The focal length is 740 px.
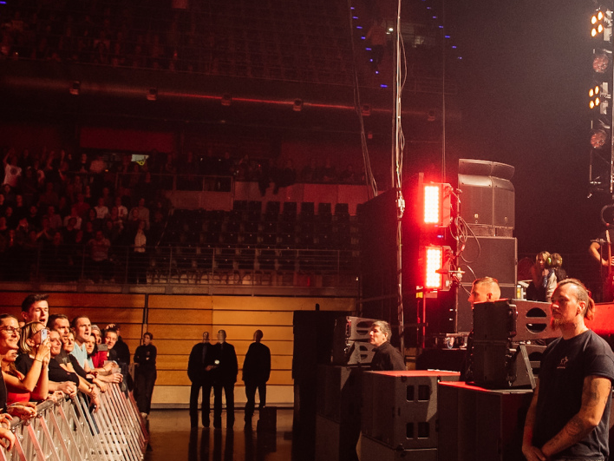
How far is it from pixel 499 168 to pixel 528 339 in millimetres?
7756

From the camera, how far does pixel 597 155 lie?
44.1ft

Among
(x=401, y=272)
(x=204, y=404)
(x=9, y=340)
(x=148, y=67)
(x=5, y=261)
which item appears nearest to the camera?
(x=9, y=340)

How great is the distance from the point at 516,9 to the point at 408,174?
4.64 m

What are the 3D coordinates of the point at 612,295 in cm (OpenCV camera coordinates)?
(464, 99, 1106)

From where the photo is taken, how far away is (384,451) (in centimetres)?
573

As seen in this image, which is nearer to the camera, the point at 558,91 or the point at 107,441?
the point at 107,441

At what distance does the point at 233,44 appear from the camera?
18776mm

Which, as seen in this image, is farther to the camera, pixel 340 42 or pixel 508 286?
pixel 340 42

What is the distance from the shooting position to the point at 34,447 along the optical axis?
4177 mm

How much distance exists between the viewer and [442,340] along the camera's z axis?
854 cm

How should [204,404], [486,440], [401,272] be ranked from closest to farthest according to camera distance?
[486,440], [401,272], [204,404]

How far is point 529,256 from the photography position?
15193mm

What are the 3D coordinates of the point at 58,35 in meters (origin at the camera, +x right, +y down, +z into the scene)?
(-5.95, -4.69, 18.05)

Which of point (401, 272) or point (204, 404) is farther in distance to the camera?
point (204, 404)

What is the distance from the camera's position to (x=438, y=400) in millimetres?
5057

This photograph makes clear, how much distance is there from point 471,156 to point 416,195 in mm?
8090

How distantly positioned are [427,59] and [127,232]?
8.82 meters

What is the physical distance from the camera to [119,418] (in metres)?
8.28

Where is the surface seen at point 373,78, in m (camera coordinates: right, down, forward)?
(1.66, -3.78, 18.32)

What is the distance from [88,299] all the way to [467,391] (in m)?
12.5

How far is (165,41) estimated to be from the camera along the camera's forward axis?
18689mm

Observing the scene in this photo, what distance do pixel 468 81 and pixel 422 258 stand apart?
370 inches
